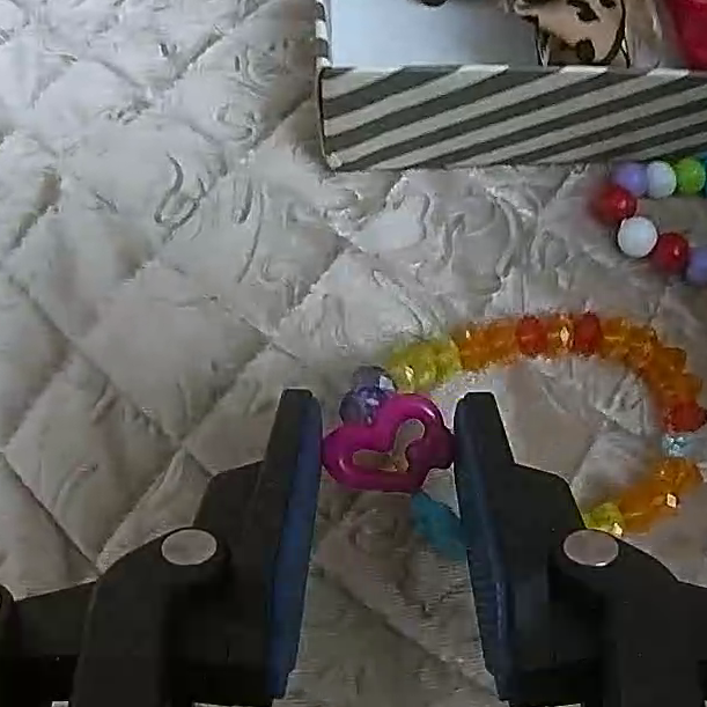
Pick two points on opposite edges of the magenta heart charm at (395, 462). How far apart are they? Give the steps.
Physical size ≈ 1.5 cm
Edges: (371, 420), (412, 493)
Apparent size = √((412 − 371)² + (493 − 420)²) = 84 px
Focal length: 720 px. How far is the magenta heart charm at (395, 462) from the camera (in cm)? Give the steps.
Distance = focal length × physical size ÷ apparent size = 720 × 1.5 ÷ 84 = 12.9 cm
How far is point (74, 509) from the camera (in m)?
0.132
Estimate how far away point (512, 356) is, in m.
0.152
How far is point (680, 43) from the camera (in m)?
0.189
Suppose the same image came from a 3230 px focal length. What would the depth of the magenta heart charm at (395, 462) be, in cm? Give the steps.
Distance = focal length × physical size ÷ apparent size = 3230 × 1.5 ÷ 84 = 57.7 cm
